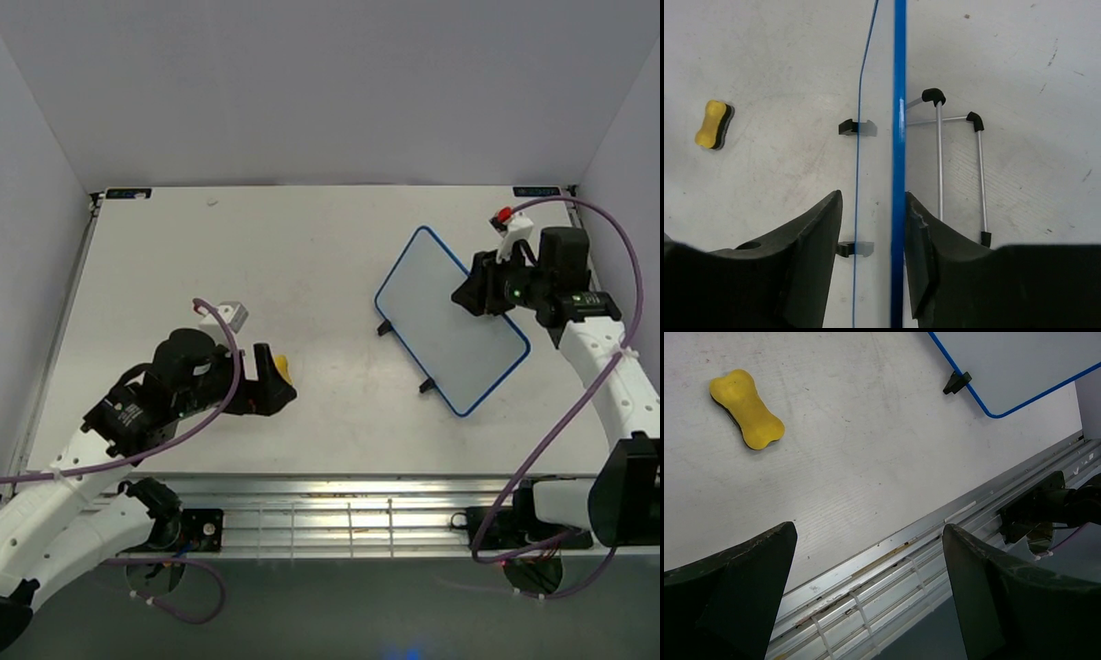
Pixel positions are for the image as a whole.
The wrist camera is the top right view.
Work out how far the eraser at (713, 124) is from the camera's viewpoint. Measure in inches. Tell me briefly.
=> About 15 inches from the camera.
Work out how far the point at (989, 132) is from the camera's viewpoint. Measure in inches. Tell me briefly.
=> Maybe 12 inches.
How far do you reckon the eraser at (713, 124) is from the point at (784, 314)? Measure in inches. Answer in a sentence.
=> I get 16 inches.
Guess how far the point at (945, 109) is from the lens. Measure in inches. Tell me briefly.
=> Approximately 13 inches.
I wonder if the point at (1050, 157) is further away from the camera than the point at (733, 71). (yes/no)
=> no
Which is further off, the point at (784, 314) or the point at (958, 177)? Tell me briefly.
=> The point at (958, 177).
distance camera the point at (855, 102)
Measure in inches. Tell me briefly.
=> Roughly 14 inches from the viewpoint.
Based on this photo, what's the distance between the point at (989, 132) and the point at (1050, 157)? Measure in inches. Tell me briefly.
=> roughly 3 inches
